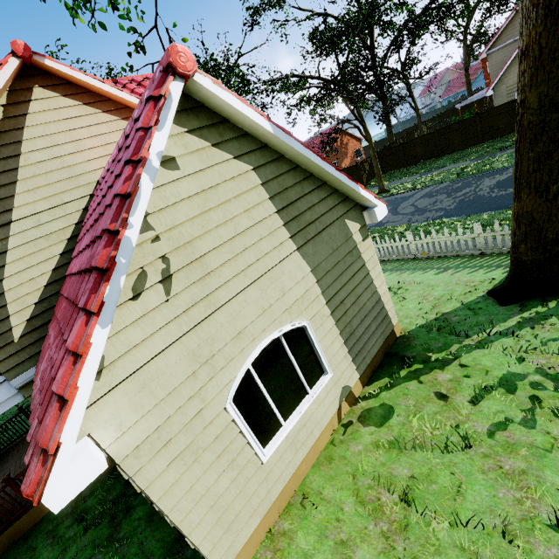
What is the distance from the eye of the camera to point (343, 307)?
5.78 m

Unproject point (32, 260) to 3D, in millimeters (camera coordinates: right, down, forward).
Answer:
(-5687, -433, 6441)

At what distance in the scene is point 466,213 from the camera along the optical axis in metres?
12.8

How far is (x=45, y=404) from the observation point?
3088mm

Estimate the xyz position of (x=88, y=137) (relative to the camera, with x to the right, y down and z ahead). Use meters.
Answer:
(-4.88, -3.63, 7.14)

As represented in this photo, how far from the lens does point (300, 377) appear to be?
5043 millimetres

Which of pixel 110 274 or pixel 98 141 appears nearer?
pixel 110 274

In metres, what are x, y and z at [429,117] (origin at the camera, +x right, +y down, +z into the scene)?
(34.20, -36.99, 63.81)

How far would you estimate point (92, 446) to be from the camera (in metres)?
2.84

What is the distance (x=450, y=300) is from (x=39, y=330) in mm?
10336

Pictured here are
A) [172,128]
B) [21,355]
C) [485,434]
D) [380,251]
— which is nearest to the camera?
[172,128]

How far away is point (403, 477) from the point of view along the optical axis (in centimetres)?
440

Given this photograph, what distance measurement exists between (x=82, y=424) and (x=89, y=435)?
0.15m

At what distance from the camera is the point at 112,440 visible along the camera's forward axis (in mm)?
3100

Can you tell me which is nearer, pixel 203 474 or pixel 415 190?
pixel 203 474

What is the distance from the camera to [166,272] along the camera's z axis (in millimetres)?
3508

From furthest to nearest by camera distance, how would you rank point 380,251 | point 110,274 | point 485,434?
point 380,251
point 485,434
point 110,274

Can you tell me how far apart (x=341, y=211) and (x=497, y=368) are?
14.0 feet

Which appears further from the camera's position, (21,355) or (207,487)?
(21,355)

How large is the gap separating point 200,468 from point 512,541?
12.7 ft

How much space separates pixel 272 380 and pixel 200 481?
1.66 metres

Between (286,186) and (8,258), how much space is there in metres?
6.38

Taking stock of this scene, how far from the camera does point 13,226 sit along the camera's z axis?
6242mm
